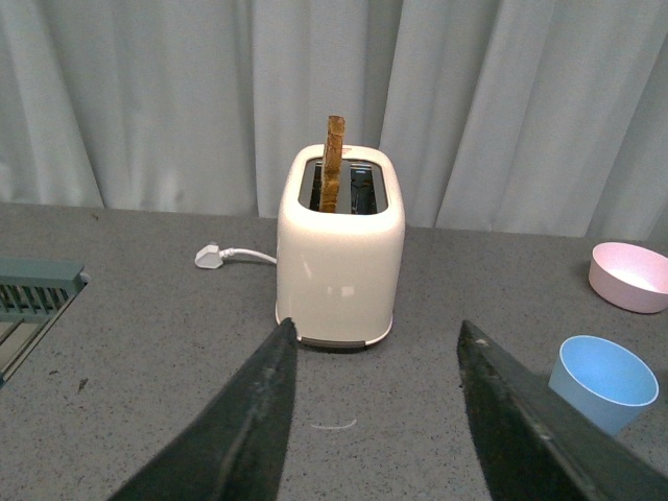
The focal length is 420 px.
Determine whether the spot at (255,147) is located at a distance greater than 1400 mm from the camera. Nope
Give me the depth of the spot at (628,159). The spot at (628,159) sits about 66.3 cm away.
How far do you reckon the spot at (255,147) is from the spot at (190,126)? About 10.5 cm.
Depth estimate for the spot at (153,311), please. It's about 51.4 cm away.
